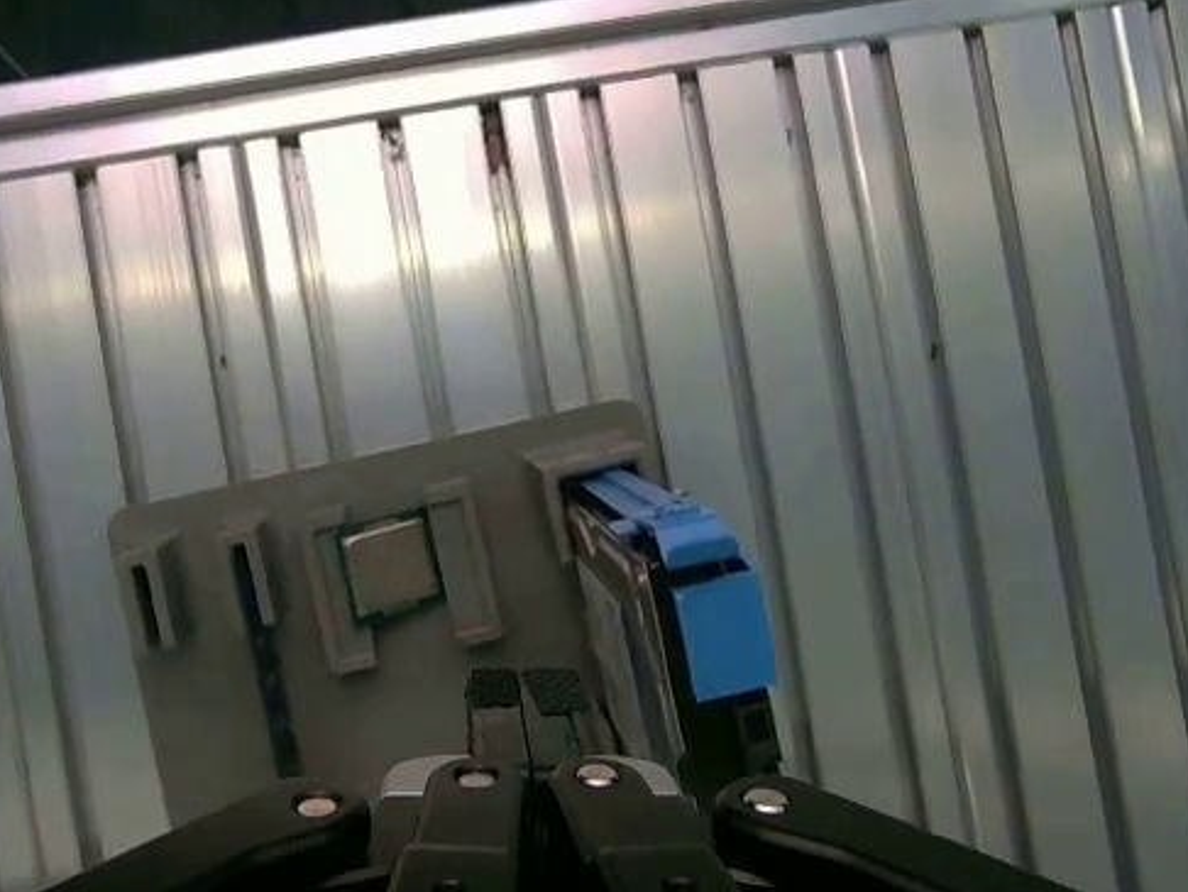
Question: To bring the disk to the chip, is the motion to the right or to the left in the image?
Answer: Left.

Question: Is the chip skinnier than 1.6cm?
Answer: No.

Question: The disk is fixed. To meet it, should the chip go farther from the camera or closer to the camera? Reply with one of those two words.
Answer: Closer.

